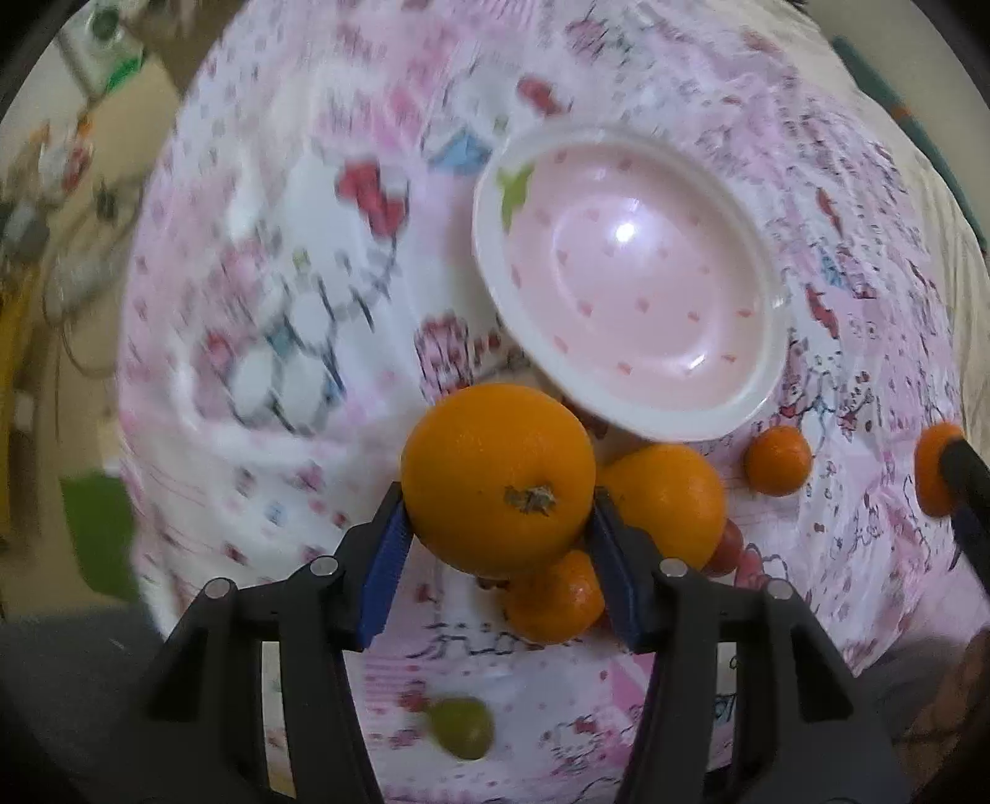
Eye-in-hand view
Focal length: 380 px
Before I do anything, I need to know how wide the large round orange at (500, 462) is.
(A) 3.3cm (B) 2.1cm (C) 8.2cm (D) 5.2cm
D
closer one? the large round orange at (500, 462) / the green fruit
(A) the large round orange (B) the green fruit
A
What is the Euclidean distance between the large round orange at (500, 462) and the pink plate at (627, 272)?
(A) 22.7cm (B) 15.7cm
B
